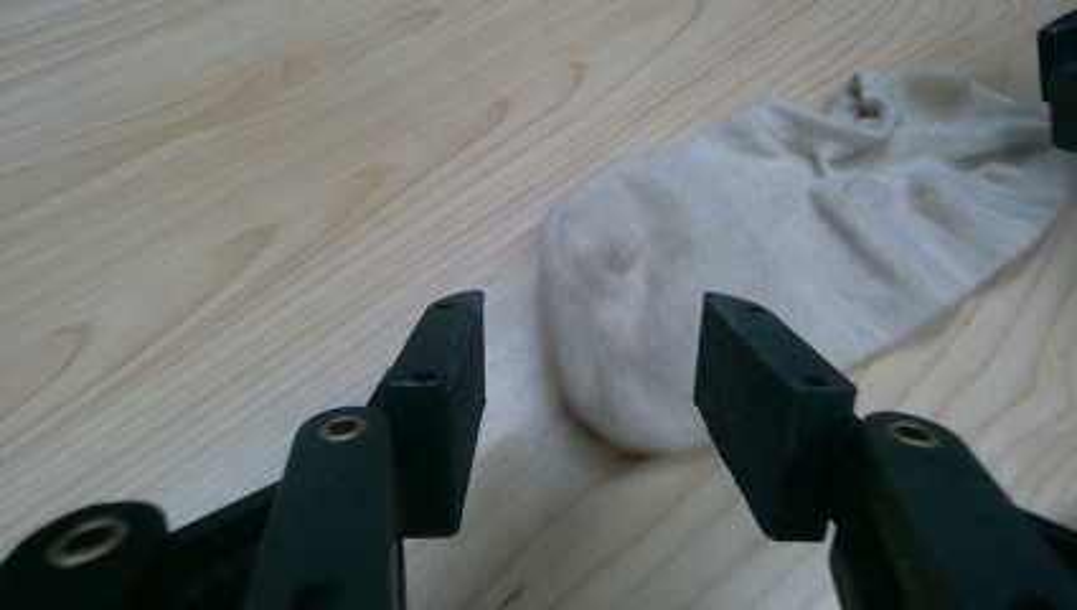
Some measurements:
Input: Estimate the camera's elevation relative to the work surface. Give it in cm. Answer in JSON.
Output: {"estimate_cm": 12.5}
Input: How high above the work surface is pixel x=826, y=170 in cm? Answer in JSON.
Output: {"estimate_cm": 0.0}
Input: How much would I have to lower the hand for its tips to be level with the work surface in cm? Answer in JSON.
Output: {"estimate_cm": 2.3}
